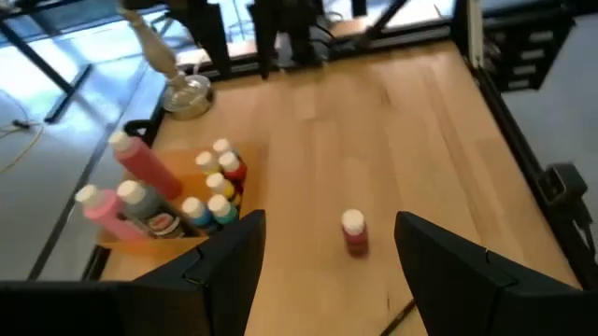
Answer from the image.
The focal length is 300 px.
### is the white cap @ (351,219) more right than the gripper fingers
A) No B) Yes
B)

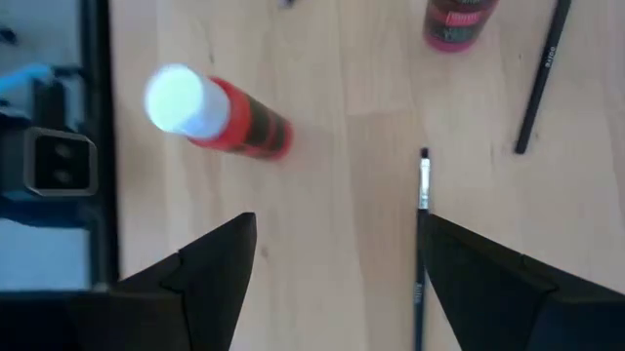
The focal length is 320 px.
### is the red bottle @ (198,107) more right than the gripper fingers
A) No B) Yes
A)

